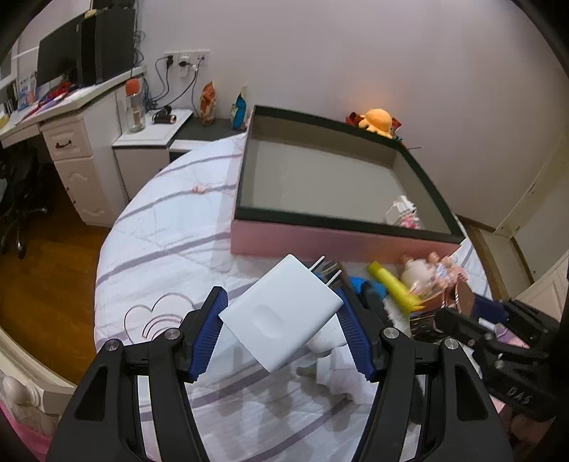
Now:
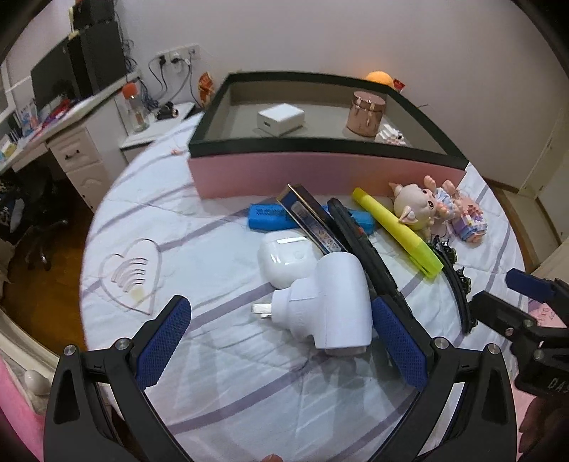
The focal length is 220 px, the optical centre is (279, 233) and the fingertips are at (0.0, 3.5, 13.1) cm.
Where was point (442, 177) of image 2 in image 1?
[443, 252]
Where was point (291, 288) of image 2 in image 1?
[332, 355]
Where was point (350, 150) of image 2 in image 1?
[375, 231]
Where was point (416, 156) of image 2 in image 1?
[427, 236]
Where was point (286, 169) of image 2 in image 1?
[318, 241]
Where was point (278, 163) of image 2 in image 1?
[313, 236]
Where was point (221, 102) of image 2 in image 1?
[249, 143]
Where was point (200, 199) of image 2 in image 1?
[231, 254]
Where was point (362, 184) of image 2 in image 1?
[377, 255]
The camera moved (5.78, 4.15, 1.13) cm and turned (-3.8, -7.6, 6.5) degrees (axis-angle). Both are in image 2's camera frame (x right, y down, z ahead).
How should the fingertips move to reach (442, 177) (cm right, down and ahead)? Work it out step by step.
Same point in image 1: (443, 252)
Lens distortion: too large to triangulate
Estimated depth: about 17.8 cm
Right of the camera: about 17.2 cm
Down from the camera: about -5.9 cm
Offset = (right, down, depth) - fingertips = (17.2, -5.9, 17.8) - (0.0, 3.5, 13.1) = (17.2, -9.4, 4.7) cm
Between the fingers? no
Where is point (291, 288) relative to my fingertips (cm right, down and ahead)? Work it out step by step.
Same point in image 1: (332, 355)
Lens distortion: too large to triangulate
Estimated depth: about 11.8 cm
Right of the camera = (x - centre x) * depth / focal length = (291 - 279) * 11.8 / 220 = 0.6 cm
Down from the camera = (y - centre y) * depth / focal length = (288 - 233) * 11.8 / 220 = 3.0 cm
Offset = (right, down, depth) - fingertips = (0.6, 3.0, 11.8) - (0.0, 3.5, 13.1) = (0.6, -0.5, -1.3) cm
Between the fingers? yes
